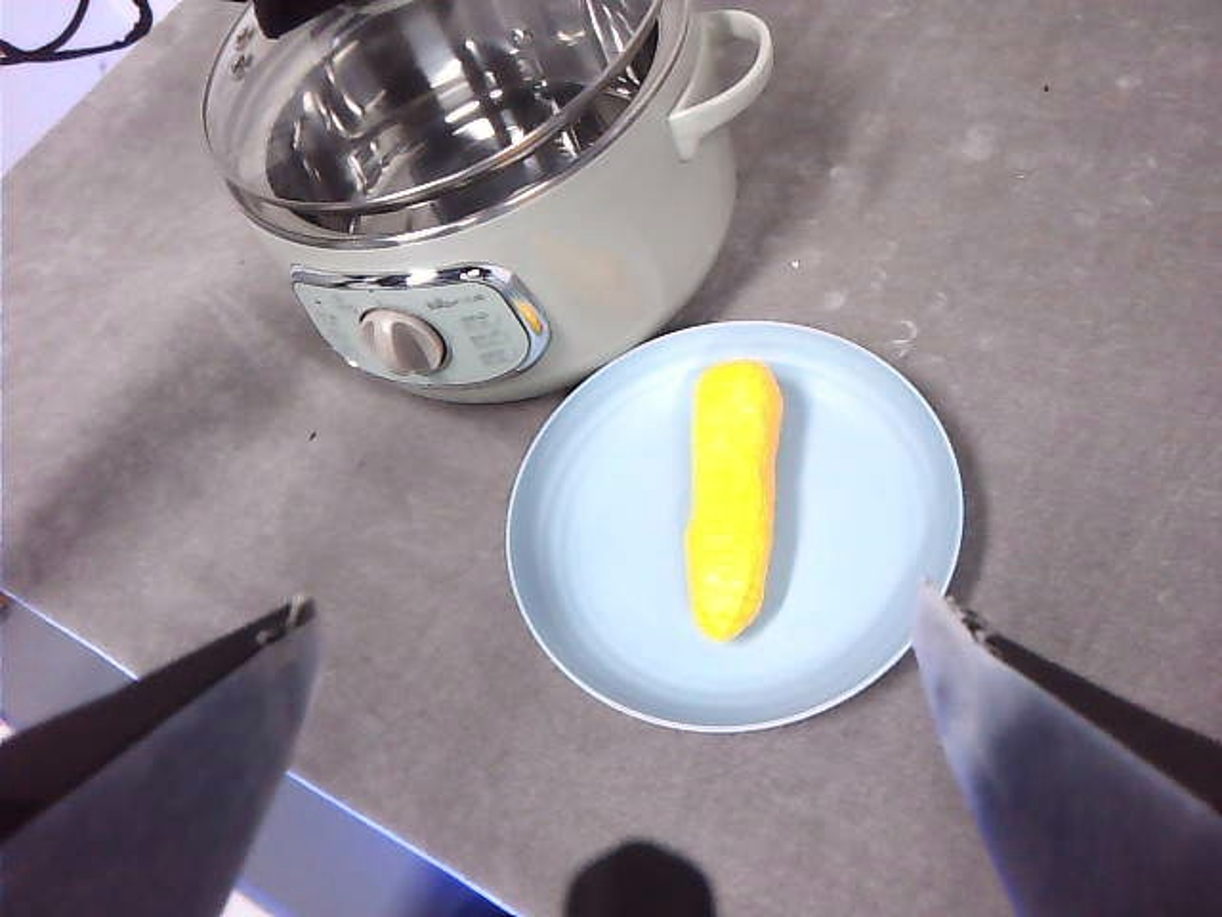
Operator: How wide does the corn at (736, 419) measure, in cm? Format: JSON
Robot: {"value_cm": 3.5}
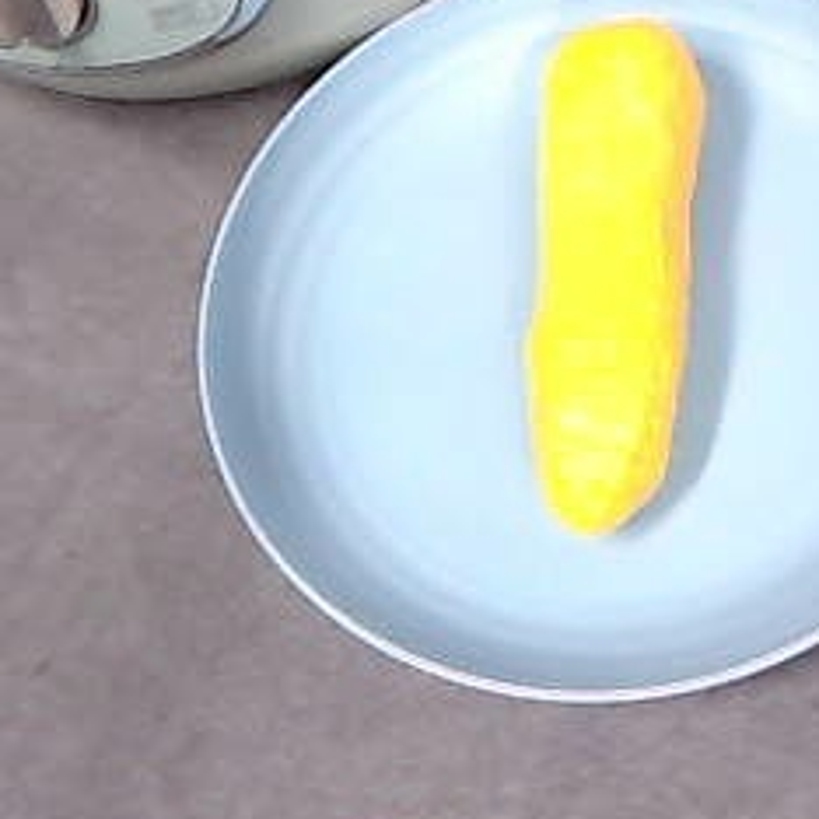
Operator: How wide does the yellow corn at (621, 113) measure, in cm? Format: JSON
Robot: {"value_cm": 3.5}
